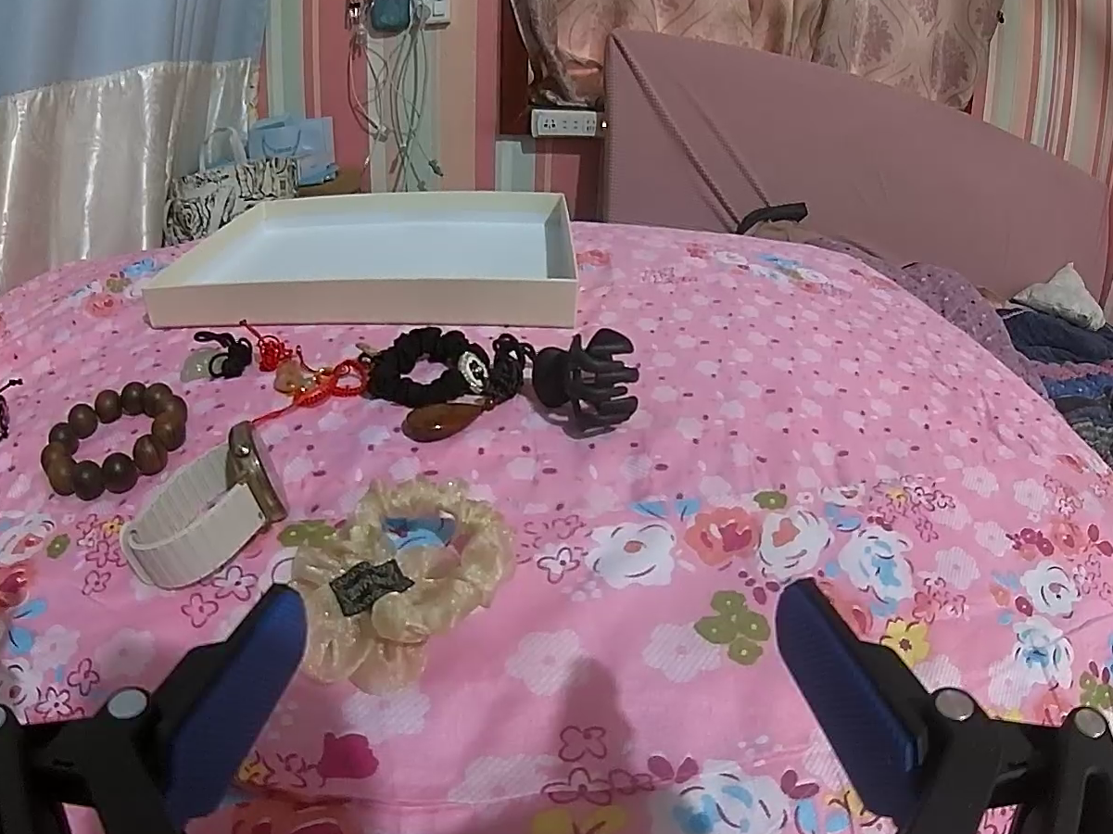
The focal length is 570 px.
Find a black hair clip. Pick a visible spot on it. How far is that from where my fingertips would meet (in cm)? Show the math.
Where the fingertips would meet: pixel (542, 573), depth ≈ 12.9 cm
Black hair clip: pixel (580, 379), depth ≈ 27.1 cm
Forward = object depth − fingertip depth = 27.1 − 12.9 = 14.2 cm
Right of the fingertips ≈ 1.9 cm
Down from the fingertips ≈ -5.4 cm
Total distance = √(forward² + right² + down²) = √(14.2² + 1.9² + (-5.4)²) = 15.3 cm
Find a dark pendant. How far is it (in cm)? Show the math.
Pixel: (425, 424)
Opposite edges: (403, 430), (483, 410)
Span in the image = √((483 − 403)² + (430 − 410)²) = 82 px
Actual span ≈ 4.1 cm
Depth = focal length × actual span / span in the image = 570 × 4.1 / 82 = 28.5 cm
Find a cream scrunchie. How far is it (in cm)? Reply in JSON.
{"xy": [374, 647], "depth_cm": 16.4}
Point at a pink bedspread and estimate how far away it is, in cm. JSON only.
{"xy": [606, 805], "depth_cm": 12.8}
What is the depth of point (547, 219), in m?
0.56
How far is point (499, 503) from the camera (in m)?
0.23
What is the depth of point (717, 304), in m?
0.40
